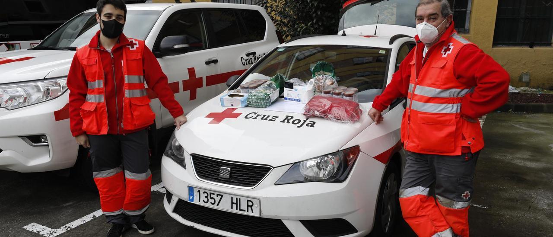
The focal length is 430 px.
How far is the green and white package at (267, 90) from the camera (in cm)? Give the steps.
Edges: (247, 106), (287, 78)
Real size ≈ 38.6 cm
Size in pixels = √((287 − 247)² + (106 − 78)²) = 49 px
Depth = focal length × real size / size in pixels = 430 × 38.6 / 49 = 338.7 cm
